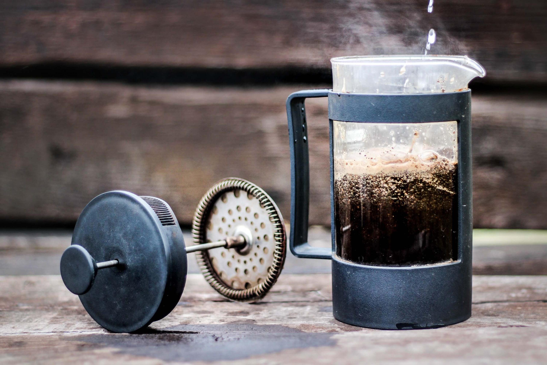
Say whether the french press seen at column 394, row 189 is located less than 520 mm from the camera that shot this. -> no
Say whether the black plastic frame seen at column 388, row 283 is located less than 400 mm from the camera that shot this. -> no
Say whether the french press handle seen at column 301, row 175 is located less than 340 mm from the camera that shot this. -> no
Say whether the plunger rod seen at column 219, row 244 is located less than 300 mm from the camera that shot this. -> no
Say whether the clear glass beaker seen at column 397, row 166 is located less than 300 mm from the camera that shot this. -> no
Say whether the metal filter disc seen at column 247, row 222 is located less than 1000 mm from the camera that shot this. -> yes
